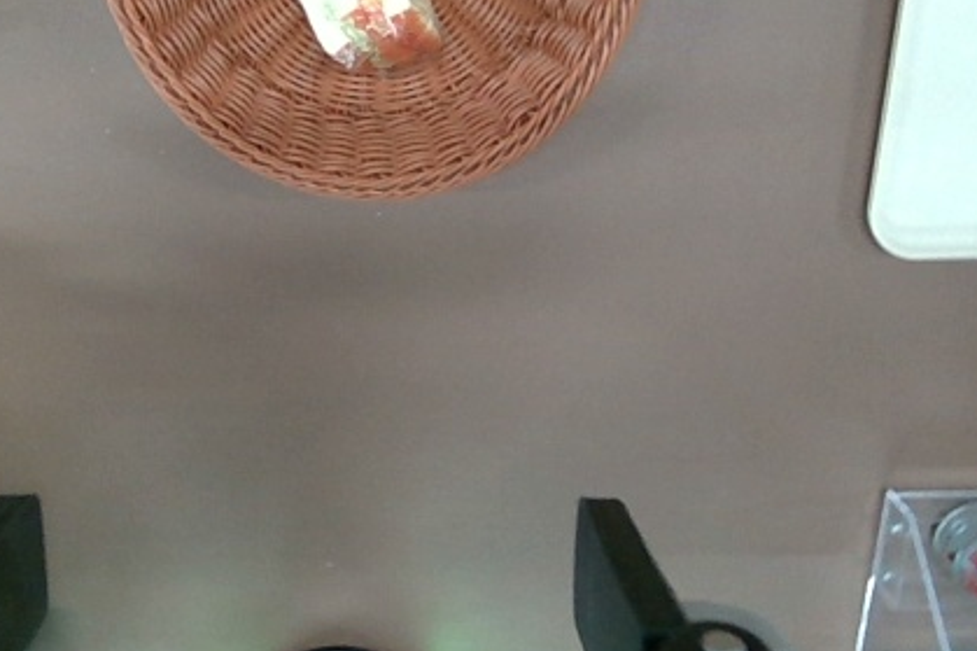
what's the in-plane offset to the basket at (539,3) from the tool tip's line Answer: Move 4.1 inches right and 4.6 inches up to align with the basket.
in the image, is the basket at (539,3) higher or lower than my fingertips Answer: In the image, the basket at (539,3) appears higher than the fingertips.
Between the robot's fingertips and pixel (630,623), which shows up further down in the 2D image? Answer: In the 2D image, pixel (630,623) appears further down.
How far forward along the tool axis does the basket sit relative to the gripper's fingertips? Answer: The basket is 15.0 inches ahead.
